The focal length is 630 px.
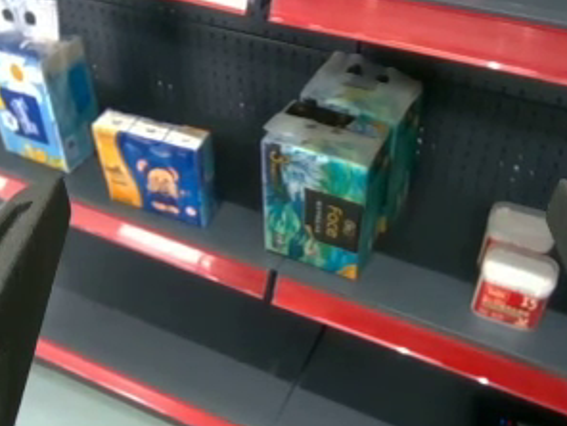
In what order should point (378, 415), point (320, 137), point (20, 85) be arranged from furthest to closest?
point (378, 415) > point (20, 85) > point (320, 137)

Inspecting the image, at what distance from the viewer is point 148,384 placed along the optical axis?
41.71 inches

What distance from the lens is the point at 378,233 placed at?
823 mm

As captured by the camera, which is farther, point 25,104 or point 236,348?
point 236,348

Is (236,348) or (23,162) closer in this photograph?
(23,162)

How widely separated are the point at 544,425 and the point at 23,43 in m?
0.97

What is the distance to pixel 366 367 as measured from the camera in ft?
3.60

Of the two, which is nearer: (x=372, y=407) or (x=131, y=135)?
(x=131, y=135)

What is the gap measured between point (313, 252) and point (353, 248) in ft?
0.19

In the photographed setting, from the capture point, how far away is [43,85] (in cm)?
83.7

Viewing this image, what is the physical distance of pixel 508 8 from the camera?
49.9 centimetres

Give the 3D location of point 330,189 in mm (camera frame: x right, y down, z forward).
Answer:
(51, -26, 713)

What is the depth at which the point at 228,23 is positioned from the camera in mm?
914

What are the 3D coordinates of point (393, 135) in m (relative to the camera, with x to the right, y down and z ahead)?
(0.125, -0.089, 0.732)

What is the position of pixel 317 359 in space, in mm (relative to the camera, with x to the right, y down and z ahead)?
(56, 257, 1105)

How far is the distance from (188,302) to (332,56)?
574 mm

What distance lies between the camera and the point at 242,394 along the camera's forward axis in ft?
3.45

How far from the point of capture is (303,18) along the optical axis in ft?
1.80

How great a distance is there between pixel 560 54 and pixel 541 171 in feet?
1.27

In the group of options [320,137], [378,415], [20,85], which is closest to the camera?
[320,137]

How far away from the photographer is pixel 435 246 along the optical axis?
0.84 metres

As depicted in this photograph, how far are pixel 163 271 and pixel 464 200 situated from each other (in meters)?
0.62

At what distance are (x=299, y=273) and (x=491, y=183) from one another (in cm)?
30.4
